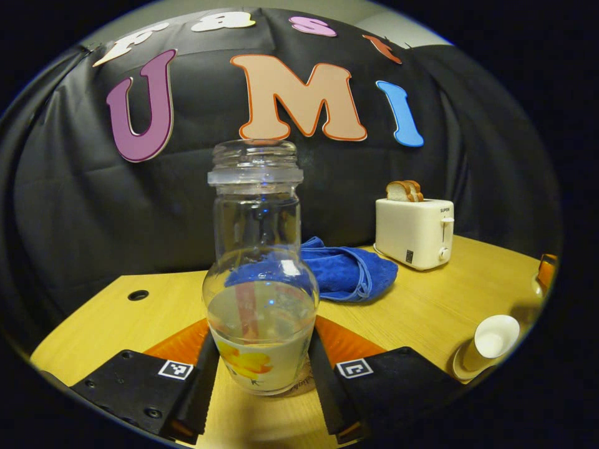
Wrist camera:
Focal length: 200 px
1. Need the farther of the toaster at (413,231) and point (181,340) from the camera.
The toaster at (413,231) sits farther back.
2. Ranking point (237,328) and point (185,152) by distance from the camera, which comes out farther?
Point (185,152) is farther.
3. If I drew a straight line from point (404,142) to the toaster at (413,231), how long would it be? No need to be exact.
Roughly 345 millimetres.
